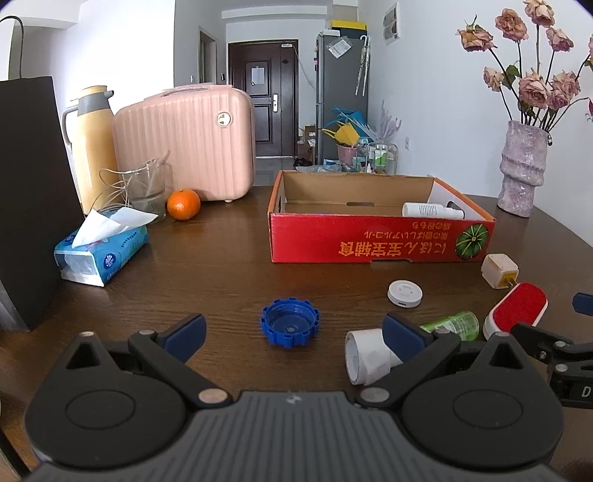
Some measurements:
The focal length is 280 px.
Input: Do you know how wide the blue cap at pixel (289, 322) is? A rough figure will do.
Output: ~5 centimeters
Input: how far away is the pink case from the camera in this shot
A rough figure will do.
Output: ~47 centimeters
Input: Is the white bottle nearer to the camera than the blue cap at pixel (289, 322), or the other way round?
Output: The blue cap
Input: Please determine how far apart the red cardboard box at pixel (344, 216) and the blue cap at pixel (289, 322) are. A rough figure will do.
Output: ~14 centimeters
